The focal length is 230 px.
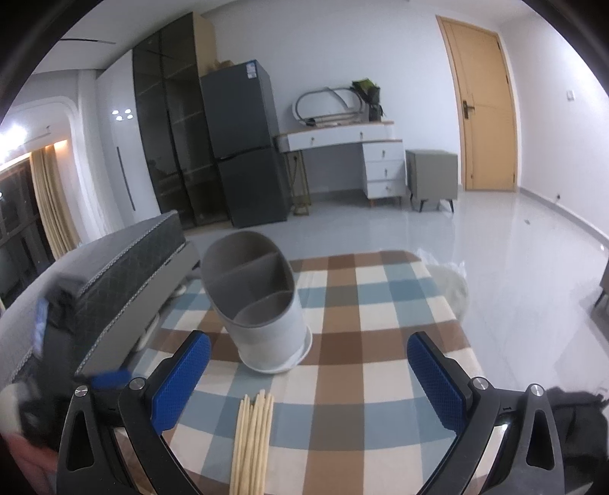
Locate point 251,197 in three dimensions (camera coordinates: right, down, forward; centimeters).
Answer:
(-48.8, -55.1, 183.3)

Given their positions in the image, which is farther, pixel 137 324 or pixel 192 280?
pixel 192 280

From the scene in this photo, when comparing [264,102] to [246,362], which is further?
[264,102]

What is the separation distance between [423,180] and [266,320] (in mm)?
1691

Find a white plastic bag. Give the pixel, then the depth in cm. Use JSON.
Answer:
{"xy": [453, 282], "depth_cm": 65.5}

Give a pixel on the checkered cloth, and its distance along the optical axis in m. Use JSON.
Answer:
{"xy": [381, 343], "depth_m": 0.328}

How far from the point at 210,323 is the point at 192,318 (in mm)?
57

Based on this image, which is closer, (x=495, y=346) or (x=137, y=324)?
(x=495, y=346)

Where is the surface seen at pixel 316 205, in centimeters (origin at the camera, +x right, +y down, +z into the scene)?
(5.7, -55.9, 217.6)

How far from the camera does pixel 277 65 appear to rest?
1.628m

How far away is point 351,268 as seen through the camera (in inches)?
20.42

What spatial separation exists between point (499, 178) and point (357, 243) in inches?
88.37

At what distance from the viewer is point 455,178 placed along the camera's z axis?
1.462m

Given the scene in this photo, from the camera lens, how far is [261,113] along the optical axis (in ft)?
4.815

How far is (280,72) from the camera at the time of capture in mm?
1668

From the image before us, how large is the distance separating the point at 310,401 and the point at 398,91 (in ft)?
8.095

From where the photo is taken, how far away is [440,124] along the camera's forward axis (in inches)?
70.93

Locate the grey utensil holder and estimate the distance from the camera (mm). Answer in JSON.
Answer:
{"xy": [263, 308], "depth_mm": 281}

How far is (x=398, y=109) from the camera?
5.849 feet

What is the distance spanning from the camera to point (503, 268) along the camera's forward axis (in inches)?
35.93
